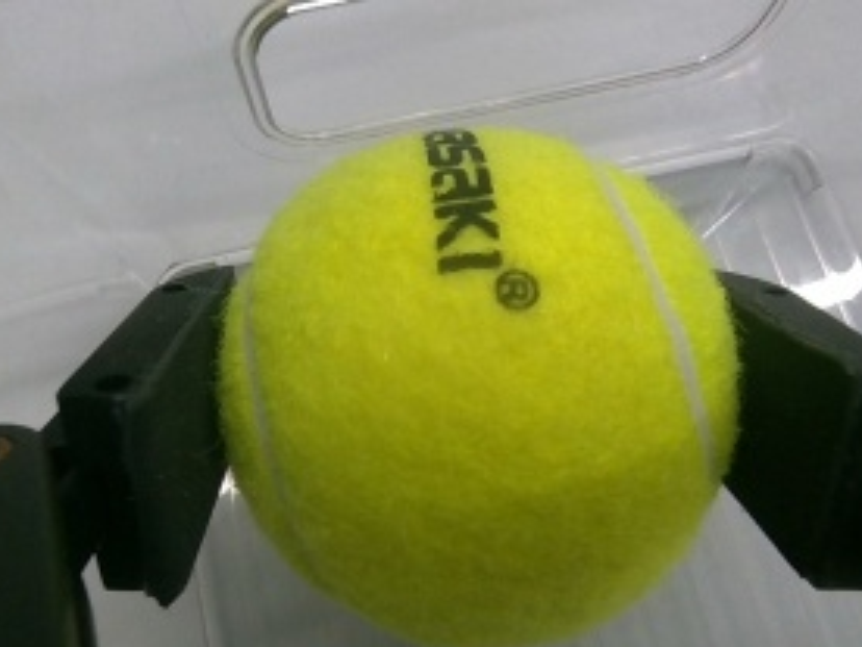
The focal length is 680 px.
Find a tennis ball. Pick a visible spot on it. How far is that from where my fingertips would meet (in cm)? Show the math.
Where the fingertips would meet: at (451, 346), depth: about 10.8 cm
Tennis ball: at (479, 367), depth: about 7.3 cm
Ahead = object depth - fingertip depth = 7.3 - 10.8 = -3.5 cm
Right of the fingertips: about 0.1 cm
Down from the fingertips: about 0.4 cm
Straight-line distance = sqrt(ahead^2 + right^2 + down^2) = sqrt((-3.5)^2 + 0.1^2 + 0.4^2) = 3.5 cm
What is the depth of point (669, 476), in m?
0.078
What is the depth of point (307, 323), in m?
0.080
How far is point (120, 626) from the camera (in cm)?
12.4
